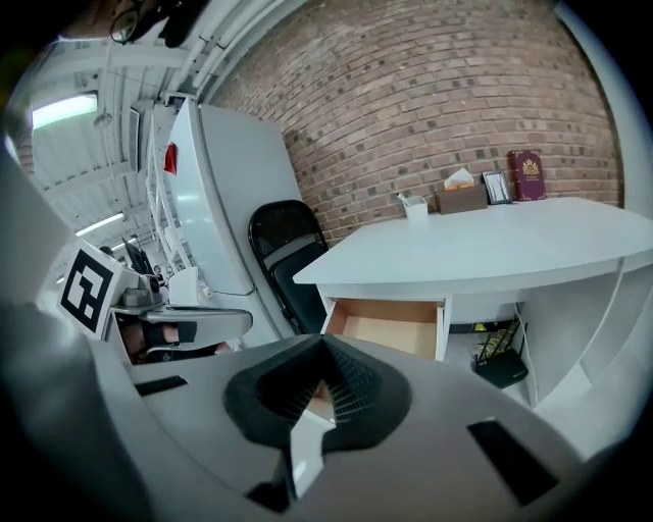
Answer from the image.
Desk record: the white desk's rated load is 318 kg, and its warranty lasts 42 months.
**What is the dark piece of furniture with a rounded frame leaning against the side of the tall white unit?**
It is a black folding chair.

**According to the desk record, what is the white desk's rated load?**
318 kg

**Tell me how far into the scene the brown tissue box @ x=461, y=196 sits, measured from the camera. Give it in centimetres. Round it.**
47cm

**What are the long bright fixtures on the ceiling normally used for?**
Lighting the room

**How much greater is the camera distance to the spot at x=310, y=238 than to the spot at x=462, y=274? Give it in centimetres. Round it.**
67cm

**Ranking the spot at x=331, y=270 and the white cup @ x=413, y=207 by distance from the camera, which comes out farther?**
the white cup @ x=413, y=207

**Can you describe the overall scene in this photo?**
A fisheye view shows a white desk with an open, light wood drawer in front of a brick wall. A few small items sit along the back of the desk, and a tall white unit stands to its left. Further left, the room extends back beneath a white ceiling with bright strip lights and pipes.

